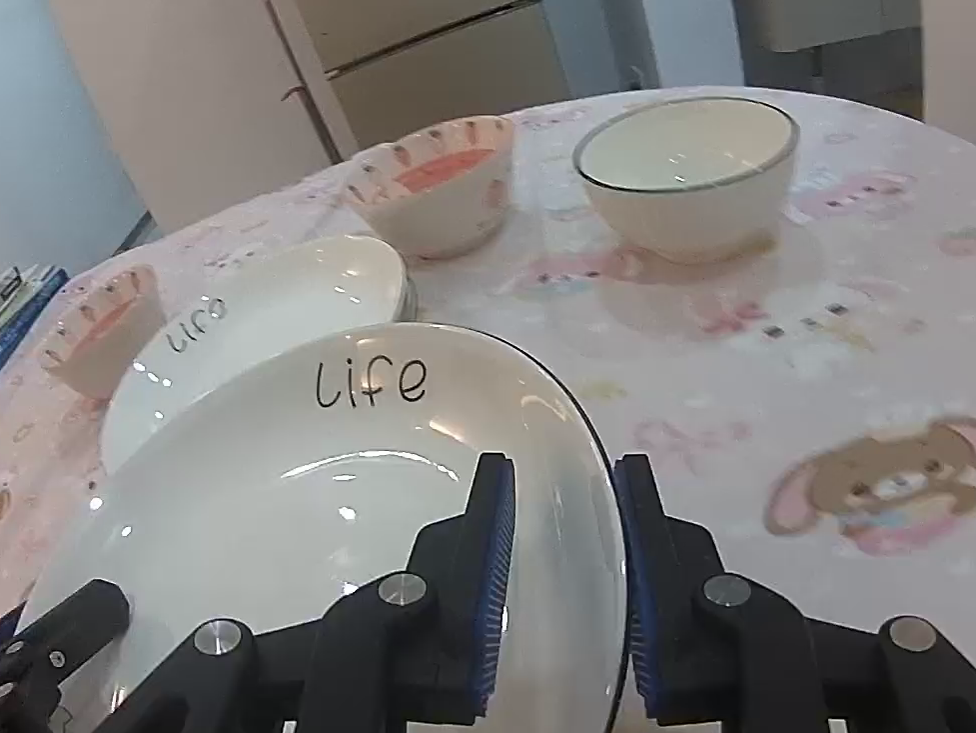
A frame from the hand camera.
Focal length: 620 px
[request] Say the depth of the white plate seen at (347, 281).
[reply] approx. 35.1 cm
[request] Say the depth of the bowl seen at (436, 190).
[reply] approx. 33.9 cm
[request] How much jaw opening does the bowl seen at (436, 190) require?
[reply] approx. 9.5 cm
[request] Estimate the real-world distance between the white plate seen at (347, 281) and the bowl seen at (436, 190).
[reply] approx. 7.7 cm
